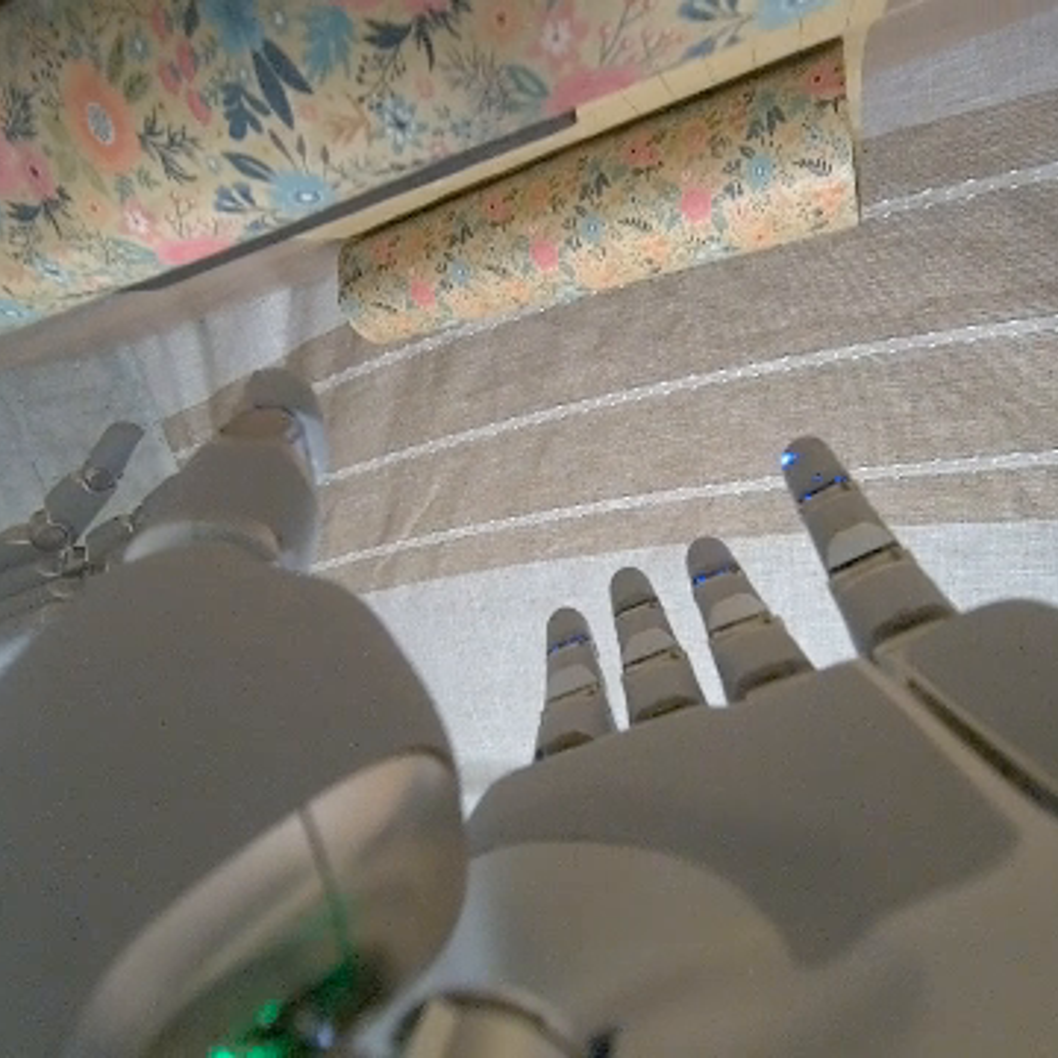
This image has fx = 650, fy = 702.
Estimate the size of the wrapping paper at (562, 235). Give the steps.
True span: about 42.8 cm
Edges: (348, 314), (851, 131)
Span in the image = sqrt((851 - 348)^2 + (314 - 131)^2) = 535 px
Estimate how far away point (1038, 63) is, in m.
0.503
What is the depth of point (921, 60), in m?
0.527
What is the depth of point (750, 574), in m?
0.722
